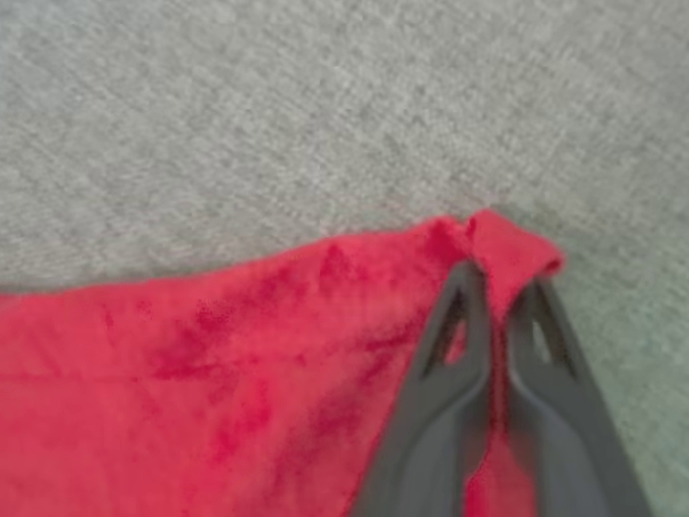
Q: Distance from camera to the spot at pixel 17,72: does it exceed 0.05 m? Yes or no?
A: Yes.
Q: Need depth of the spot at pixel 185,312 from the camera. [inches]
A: 4.2
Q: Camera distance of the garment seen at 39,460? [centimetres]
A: 11.5
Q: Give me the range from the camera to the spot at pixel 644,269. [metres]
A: 0.096
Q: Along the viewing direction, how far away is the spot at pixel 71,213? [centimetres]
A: 11.5
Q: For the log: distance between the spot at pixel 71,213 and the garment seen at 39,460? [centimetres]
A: 4.0
